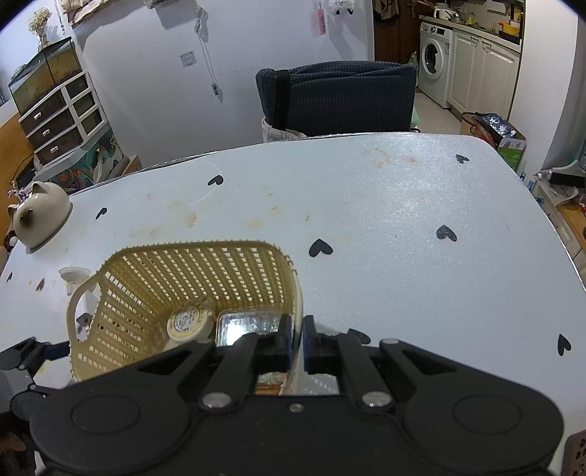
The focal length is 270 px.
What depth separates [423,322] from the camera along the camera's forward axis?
24.5 cm

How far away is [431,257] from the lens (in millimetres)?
289

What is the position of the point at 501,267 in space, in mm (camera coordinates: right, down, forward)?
(246, 16, 264)

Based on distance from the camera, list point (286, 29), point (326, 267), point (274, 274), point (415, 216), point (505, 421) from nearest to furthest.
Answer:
point (505, 421) → point (274, 274) → point (326, 267) → point (415, 216) → point (286, 29)

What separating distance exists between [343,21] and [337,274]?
94.6cm

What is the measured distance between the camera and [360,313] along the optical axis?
0.858 ft

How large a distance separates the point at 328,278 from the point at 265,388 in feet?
0.450

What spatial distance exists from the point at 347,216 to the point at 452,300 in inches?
6.57

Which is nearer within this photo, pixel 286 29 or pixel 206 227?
pixel 206 227

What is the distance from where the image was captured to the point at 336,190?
374 mm

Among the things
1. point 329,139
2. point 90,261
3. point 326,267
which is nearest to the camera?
point 326,267

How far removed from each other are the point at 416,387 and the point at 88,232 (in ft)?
1.847

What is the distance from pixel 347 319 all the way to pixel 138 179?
0.494 meters

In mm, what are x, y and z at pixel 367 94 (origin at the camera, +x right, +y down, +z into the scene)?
(157, -366, 533)

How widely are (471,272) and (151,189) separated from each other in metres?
0.531

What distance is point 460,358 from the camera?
215 millimetres

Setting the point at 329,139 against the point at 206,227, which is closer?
the point at 206,227

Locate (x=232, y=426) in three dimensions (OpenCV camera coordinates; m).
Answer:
(-0.014, 0.035, 0.046)

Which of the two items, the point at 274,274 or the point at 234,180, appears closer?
the point at 274,274

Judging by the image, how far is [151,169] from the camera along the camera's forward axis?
1.628 feet

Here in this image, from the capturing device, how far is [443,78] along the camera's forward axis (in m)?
1.852

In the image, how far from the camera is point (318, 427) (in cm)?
4.7

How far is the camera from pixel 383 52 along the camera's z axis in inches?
86.87
